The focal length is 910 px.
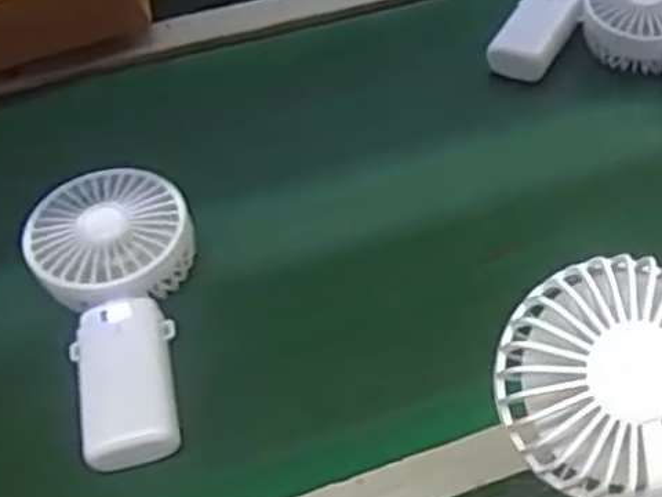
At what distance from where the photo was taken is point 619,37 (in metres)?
0.627

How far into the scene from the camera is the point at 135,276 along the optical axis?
0.533 metres

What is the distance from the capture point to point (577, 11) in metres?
0.651

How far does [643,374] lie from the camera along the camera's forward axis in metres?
0.289

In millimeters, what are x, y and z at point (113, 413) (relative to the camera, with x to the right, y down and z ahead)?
(-105, 84, 481)

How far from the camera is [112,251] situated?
0.541 metres

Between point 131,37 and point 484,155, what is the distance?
28.2cm

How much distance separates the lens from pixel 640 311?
295 millimetres

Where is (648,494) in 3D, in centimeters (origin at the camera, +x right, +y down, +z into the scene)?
(10.6, 8.2, 28.5)

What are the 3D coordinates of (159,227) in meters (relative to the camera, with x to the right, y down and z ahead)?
(-0.094, -0.012, 0.550)

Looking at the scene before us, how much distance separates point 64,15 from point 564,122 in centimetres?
36.9

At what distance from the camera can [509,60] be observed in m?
0.647

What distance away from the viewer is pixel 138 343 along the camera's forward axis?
0.511 meters

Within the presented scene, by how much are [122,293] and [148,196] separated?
0.063m

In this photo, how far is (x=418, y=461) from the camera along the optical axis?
45.5 cm
